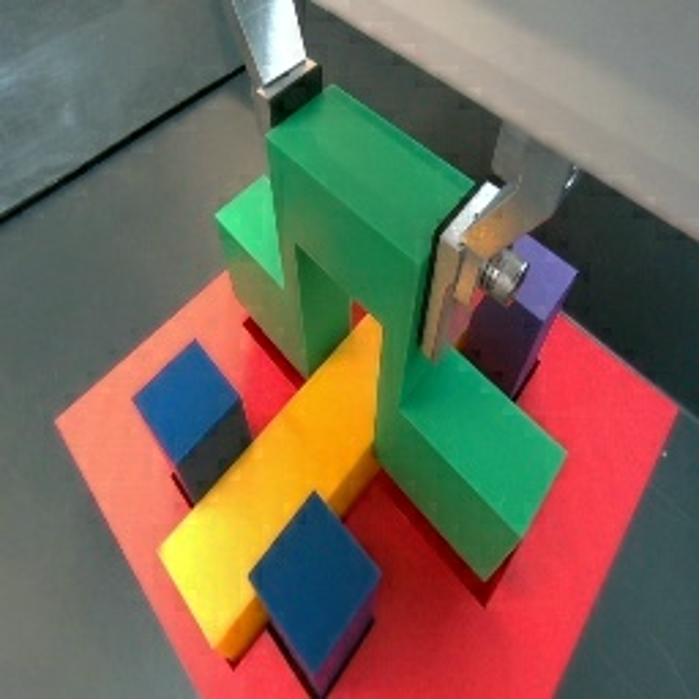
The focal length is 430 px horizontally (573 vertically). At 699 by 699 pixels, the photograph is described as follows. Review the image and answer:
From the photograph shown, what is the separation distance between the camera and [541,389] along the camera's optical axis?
223 millimetres

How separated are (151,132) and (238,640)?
1.249 feet

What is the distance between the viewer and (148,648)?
22.0 cm

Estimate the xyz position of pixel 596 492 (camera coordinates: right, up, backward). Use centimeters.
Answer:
(12.0, -5.1, -19.9)

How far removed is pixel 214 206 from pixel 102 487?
0.218 meters

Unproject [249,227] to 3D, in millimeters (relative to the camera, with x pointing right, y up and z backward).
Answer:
(-42, 42, -196)

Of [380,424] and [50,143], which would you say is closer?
[380,424]

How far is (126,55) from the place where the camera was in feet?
1.317

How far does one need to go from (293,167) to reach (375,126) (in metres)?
0.028

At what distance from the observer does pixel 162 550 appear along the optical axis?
16.0 centimetres

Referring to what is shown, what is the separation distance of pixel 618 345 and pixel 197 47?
43.3cm

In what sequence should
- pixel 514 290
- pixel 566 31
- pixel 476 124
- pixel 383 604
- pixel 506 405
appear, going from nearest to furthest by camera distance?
pixel 566 31 → pixel 514 290 → pixel 506 405 → pixel 383 604 → pixel 476 124

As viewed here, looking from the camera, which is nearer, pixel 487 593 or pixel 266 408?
pixel 487 593

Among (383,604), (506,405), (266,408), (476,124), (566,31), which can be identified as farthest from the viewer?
(476,124)

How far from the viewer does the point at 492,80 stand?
0.236 feet

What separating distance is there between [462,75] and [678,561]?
265 millimetres

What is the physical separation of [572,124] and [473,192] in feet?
0.189

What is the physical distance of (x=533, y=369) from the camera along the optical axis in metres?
0.233

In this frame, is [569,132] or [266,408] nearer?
[569,132]

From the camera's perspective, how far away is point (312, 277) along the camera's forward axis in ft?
0.568

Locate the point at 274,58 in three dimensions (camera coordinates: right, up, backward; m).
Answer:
(-0.021, 0.069, -0.134)

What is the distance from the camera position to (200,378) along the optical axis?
16.4cm

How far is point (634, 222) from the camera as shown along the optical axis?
0.820ft
